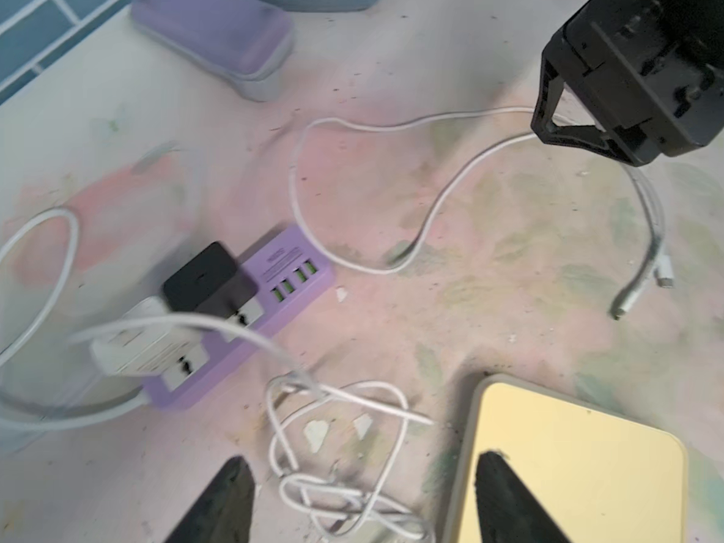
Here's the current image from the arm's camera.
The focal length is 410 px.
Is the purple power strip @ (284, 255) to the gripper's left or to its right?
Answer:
Should be left.
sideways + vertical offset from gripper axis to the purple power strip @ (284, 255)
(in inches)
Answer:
Move the gripper 2.4in left and 2.9in down.
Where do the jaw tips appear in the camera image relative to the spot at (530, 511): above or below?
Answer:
The jaw tips appear above the spot at (530, 511) in the camera image.
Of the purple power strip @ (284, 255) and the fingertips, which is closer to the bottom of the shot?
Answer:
The fingertips are closer to the bottom edge than the purple power strip @ (284, 255).
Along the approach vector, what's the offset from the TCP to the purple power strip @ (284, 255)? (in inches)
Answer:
Still 8.3in.
